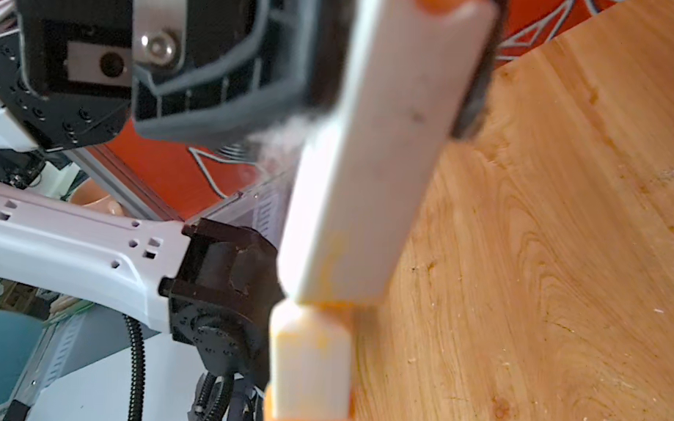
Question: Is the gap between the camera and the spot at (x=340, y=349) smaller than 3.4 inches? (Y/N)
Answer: Y

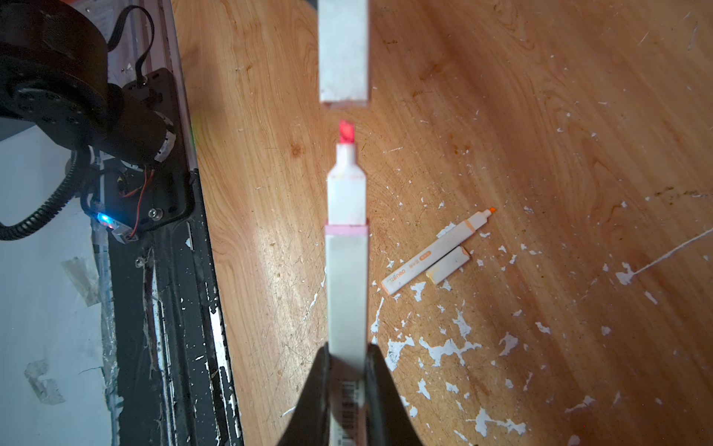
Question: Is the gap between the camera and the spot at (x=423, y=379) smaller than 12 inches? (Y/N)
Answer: Y

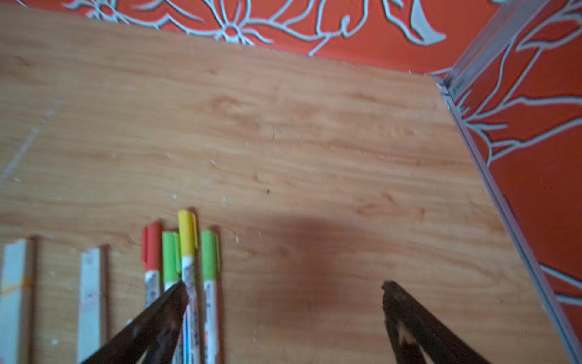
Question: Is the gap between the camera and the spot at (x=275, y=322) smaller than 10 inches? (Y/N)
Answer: Y

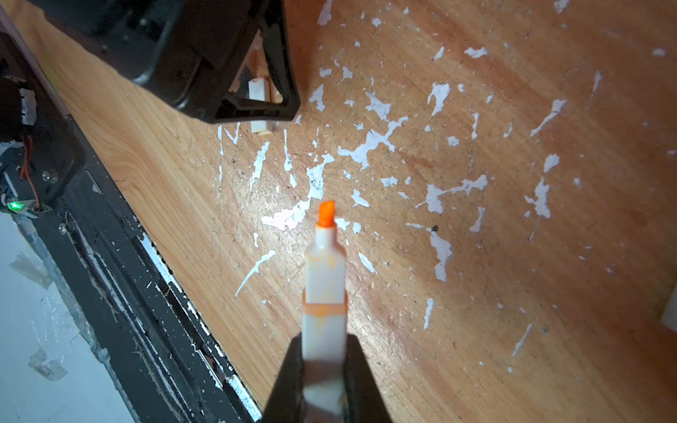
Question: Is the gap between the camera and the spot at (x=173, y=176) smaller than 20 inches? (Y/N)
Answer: Y

